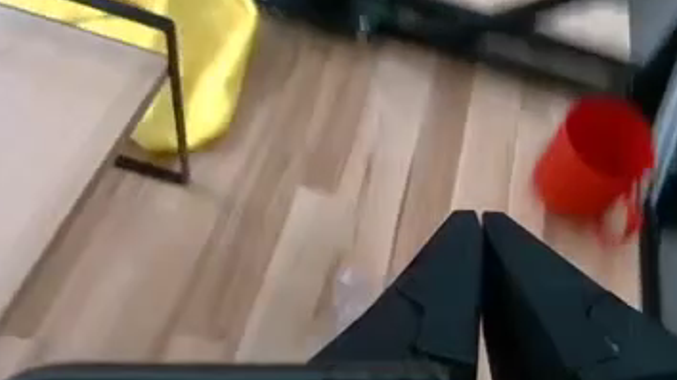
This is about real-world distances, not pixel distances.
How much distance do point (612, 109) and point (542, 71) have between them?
5.59 inches

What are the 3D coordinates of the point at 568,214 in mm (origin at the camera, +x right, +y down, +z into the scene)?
(211, 23, 547)

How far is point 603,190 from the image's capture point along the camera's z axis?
0.487 metres

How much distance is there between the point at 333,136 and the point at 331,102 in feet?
0.131

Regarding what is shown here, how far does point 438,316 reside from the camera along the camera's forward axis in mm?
68

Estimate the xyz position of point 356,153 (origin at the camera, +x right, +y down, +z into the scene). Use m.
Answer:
(0.018, -0.033, 0.564)

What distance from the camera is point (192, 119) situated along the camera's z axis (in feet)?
1.767

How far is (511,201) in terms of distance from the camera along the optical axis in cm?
55.6

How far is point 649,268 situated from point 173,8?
19.32 inches

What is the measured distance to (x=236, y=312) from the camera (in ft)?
1.570

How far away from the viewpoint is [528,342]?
0.235 feet

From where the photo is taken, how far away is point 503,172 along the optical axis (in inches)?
22.46

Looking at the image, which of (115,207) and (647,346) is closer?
(647,346)

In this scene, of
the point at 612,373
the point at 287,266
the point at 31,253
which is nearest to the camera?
the point at 612,373

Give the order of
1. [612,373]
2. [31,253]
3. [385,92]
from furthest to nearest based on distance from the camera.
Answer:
[385,92]
[31,253]
[612,373]

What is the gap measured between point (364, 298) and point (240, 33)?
0.885 feet

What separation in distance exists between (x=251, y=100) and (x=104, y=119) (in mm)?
220

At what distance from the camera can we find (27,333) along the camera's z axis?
18.01 inches

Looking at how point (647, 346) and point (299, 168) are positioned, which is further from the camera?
point (299, 168)

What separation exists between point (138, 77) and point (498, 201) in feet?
1.053

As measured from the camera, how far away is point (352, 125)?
1.905 ft

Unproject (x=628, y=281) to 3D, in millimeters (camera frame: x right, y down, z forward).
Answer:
(257, 83, 527)

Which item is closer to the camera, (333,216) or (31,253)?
(31,253)
